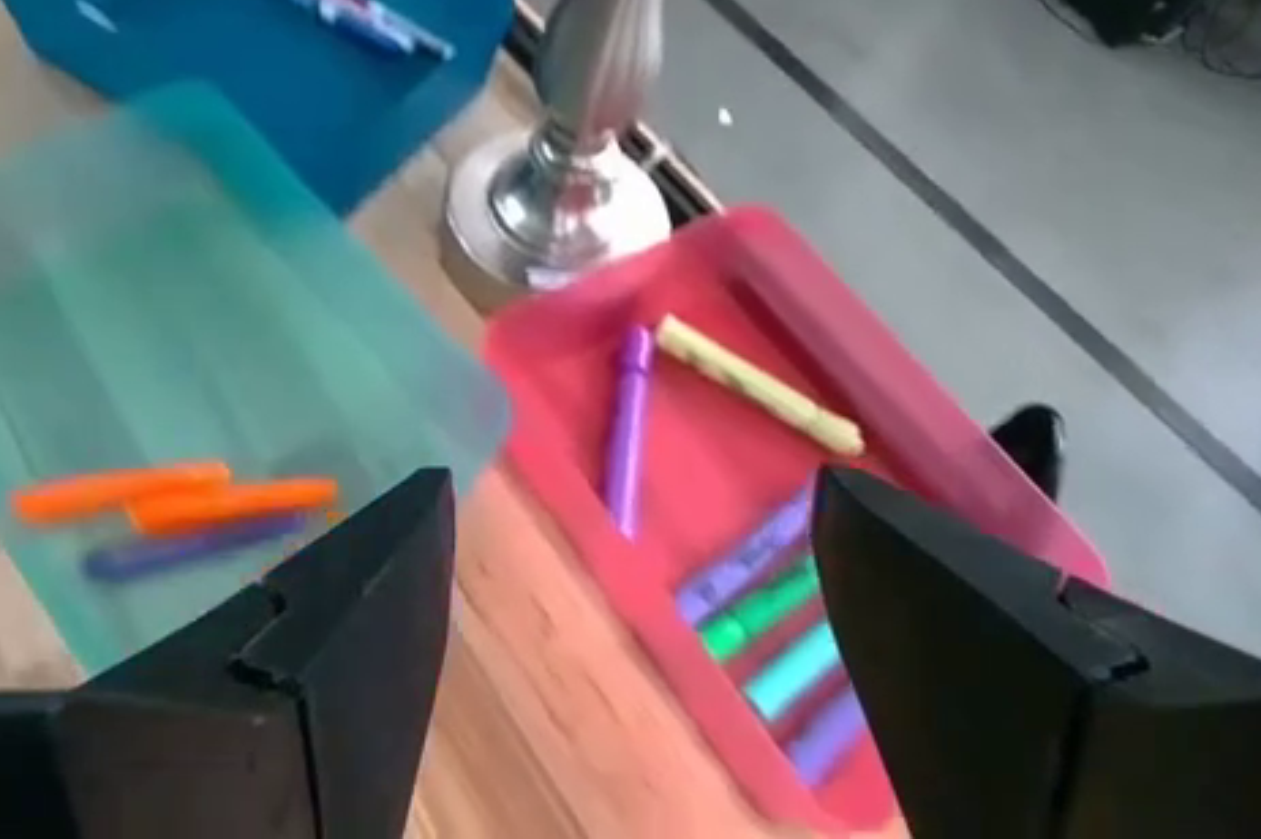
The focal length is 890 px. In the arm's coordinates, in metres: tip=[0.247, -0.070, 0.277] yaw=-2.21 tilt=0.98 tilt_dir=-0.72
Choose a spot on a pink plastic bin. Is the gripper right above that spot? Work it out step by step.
Pink plastic bin: at (736, 276)
Going straight down, the gripper lands at: (496, 823)
Gap right in the picture ≈ 0.124 m
Gap up in the picture ≈ 0.276 m
Picture right, in the arm's axes = (cos(yaw), sin(yaw)) = (cos(-2.21), sin(-2.21)) = (-0.597, -0.803)
Picture up, in the arm's axes = (-sin(yaw), cos(yaw)) = (0.803, -0.597)
Move = gap right × picture right + gap up × picture up = 0.124 × (-0.597, -0.803) + 0.276 × (0.803, -0.597) = (0.148, -0.264) m
New position = tip + move = (0.247, -0.070) + (0.148, -0.264) = (0.395, -0.334) m
Length of the move = √(0.148² + (-0.264)²) = 0.303 m
Lined up (within 0.02 m)? 0.303 ≥ 0.02, so no
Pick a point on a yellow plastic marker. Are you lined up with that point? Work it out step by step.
Yellow plastic marker: at (682, 339)
Going straight down, the gripper lands at: (496, 823)
Gap right in the picture ≈ 0.088 m
Gap up in the picture ≈ 0.230 m
Picture right, in the arm's axes = (cos(yaw), sin(yaw)) = (cos(-2.21), sin(-2.21)) = (-0.597, -0.803)
Picture up, in the arm's axes = (-sin(yaw), cos(yaw)) = (0.803, -0.597)
Move = gap right × picture right + gap up × picture up = 0.088 × (-0.597, -0.803) + 0.230 × (0.803, -0.597) = (0.132, -0.208) m
New position = tip + move = (0.247, -0.070) + (0.132, -0.208) = (0.379, -0.278) m
Length of the move = √(0.132² + (-0.208)²) = 0.246 m
Lined up (within 0.02 m)? 0.246 ≥ 0.02, so no
